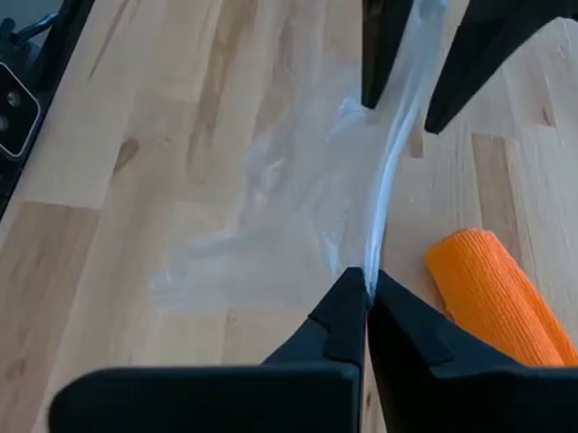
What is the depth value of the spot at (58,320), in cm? 22.9
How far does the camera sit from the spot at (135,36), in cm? 31.8
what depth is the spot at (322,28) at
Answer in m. 0.345
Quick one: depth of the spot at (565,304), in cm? 25.8
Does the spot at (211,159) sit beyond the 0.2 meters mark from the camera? Yes
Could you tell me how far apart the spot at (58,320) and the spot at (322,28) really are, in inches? 11.8
